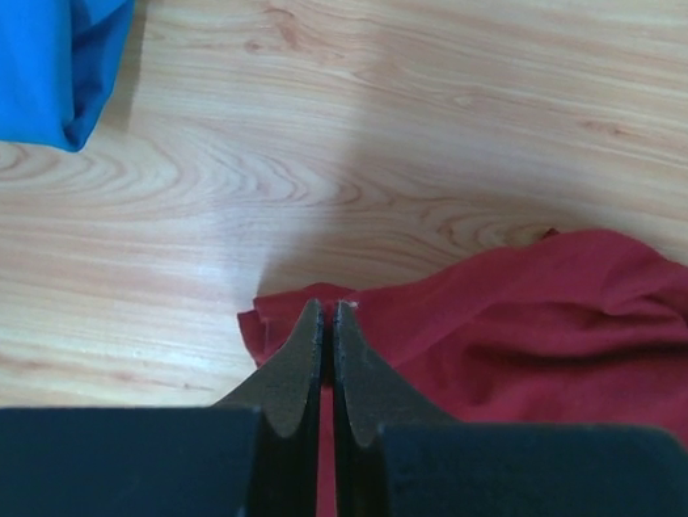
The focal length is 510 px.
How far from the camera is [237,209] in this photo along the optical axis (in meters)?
0.285

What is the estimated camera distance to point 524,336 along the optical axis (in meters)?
0.296

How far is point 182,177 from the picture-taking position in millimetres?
280

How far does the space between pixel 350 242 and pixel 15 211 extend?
190mm

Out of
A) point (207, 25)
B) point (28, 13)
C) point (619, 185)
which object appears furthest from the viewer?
point (619, 185)

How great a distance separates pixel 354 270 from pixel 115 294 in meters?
0.139

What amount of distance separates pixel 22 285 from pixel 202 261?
0.106m

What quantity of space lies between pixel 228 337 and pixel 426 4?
0.705 feet

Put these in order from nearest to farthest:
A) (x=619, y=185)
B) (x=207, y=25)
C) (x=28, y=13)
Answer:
(x=28, y=13) < (x=207, y=25) < (x=619, y=185)

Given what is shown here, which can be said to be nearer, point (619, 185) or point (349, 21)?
point (349, 21)

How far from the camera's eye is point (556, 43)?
272 mm

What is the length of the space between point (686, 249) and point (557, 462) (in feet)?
1.071

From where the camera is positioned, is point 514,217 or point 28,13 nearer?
point 28,13

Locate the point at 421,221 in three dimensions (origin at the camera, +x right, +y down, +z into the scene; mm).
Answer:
(44, -21, 290)

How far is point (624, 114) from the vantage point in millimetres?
281

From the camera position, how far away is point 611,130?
28.3 centimetres

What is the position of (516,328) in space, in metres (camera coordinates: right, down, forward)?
(0.099, 0.040, 0.295)

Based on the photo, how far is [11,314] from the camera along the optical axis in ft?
0.962

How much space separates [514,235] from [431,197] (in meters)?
0.053

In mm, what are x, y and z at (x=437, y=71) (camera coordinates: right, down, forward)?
(50, -100, 273)

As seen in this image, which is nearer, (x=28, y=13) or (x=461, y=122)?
(x=28, y=13)

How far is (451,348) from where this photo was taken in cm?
29.9

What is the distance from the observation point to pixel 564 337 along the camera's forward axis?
29.5 cm
